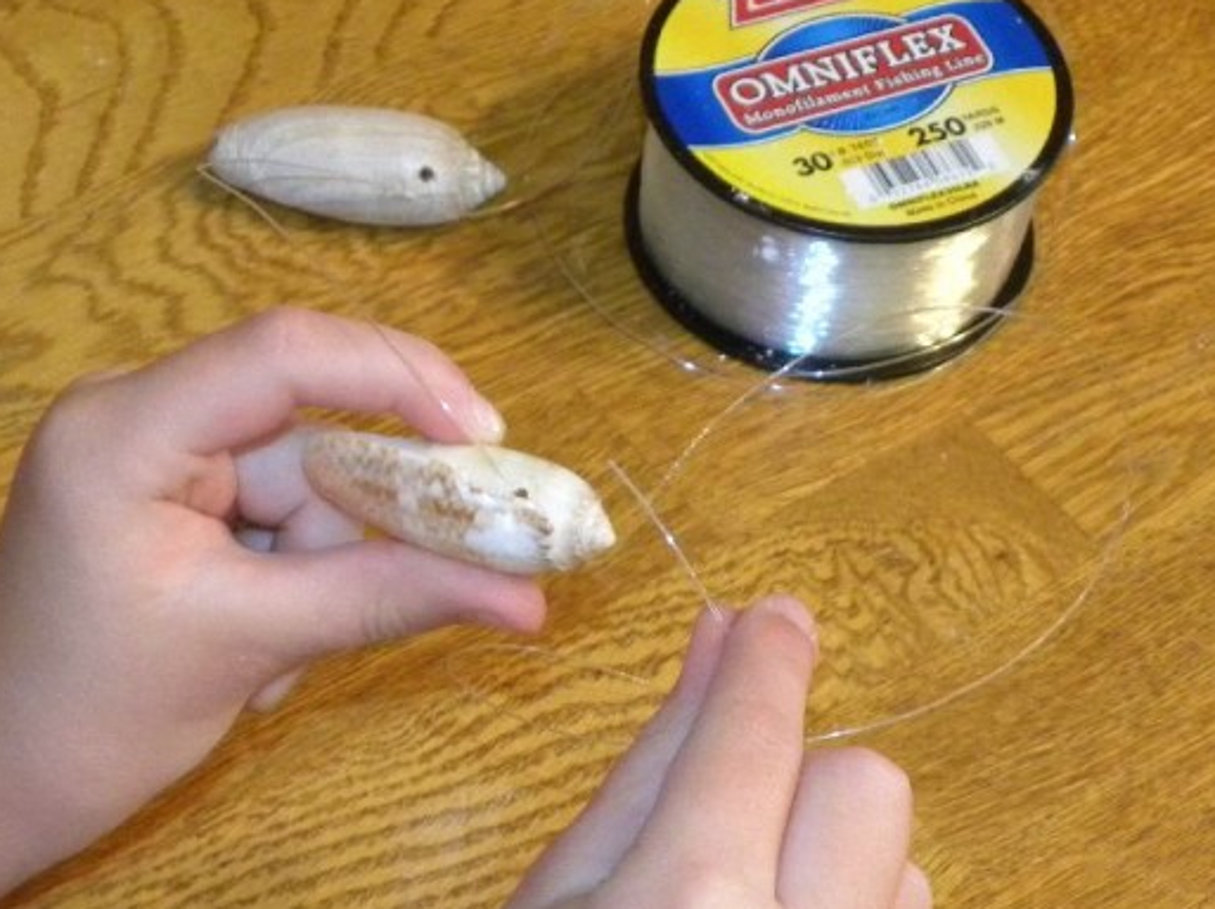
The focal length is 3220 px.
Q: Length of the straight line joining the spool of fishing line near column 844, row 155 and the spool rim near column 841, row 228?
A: 2.0cm
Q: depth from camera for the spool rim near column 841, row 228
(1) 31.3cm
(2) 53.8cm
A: 2
